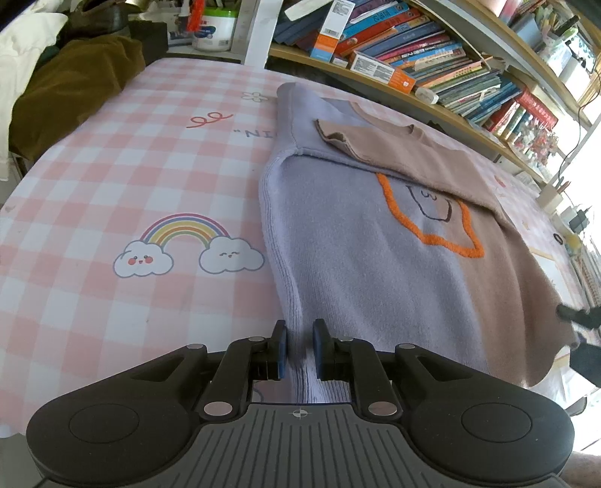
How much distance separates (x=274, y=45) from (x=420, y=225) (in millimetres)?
471

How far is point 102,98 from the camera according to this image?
0.781ft

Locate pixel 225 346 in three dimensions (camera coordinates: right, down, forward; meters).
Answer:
(-0.044, 0.051, 0.154)

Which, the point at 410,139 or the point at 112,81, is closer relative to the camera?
the point at 112,81

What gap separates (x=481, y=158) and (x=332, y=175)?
0.530 meters

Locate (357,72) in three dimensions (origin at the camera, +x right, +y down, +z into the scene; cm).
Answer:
(11.2, -37.8, 46.9)

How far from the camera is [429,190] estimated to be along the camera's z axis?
31.4 centimetres

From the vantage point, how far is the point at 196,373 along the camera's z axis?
7.7 centimetres

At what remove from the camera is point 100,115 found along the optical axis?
241 mm

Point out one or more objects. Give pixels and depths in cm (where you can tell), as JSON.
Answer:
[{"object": "sweater", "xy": [376, 263], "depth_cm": 20.6}, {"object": "bookshelf", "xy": [432, 64], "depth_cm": 48.8}, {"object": "pink checked tablecloth", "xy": [113, 180], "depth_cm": 19.5}, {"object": "brown garment", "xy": [75, 83]}]

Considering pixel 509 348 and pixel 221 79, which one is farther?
pixel 221 79

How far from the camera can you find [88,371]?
0.116m

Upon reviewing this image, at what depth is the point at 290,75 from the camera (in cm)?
44.8

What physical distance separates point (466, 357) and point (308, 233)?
156 millimetres

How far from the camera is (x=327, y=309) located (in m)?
0.170

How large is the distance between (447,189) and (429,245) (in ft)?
0.408

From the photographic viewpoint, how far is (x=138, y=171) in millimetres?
208

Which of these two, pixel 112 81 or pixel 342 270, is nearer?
pixel 342 270
